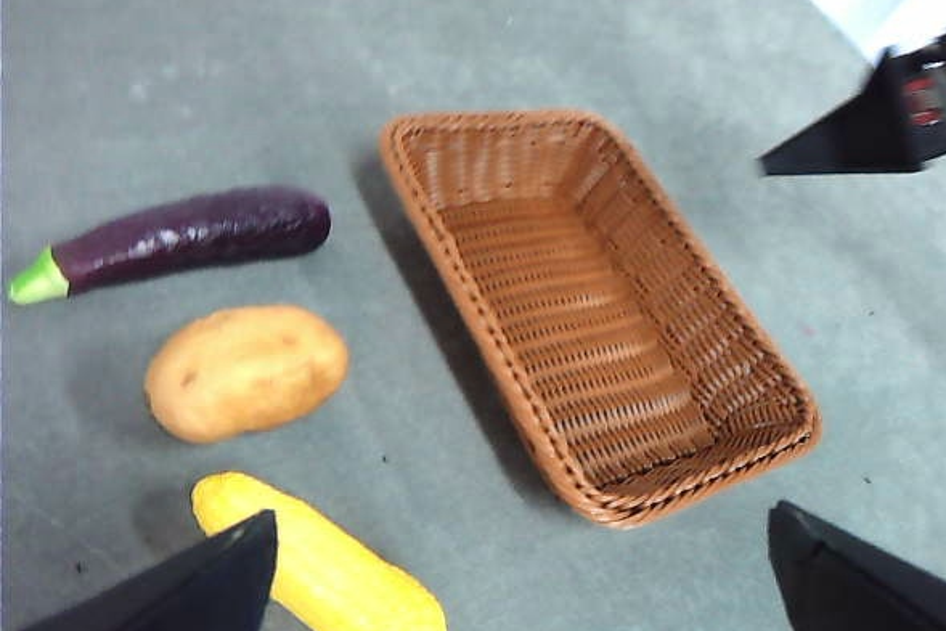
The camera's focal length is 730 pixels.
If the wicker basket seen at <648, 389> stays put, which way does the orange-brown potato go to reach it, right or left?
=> right
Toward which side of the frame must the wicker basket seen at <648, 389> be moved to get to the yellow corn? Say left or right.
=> left
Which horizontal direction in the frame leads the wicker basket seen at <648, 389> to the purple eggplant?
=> left
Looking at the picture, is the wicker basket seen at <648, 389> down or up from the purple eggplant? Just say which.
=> down
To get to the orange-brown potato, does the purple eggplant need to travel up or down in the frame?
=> down
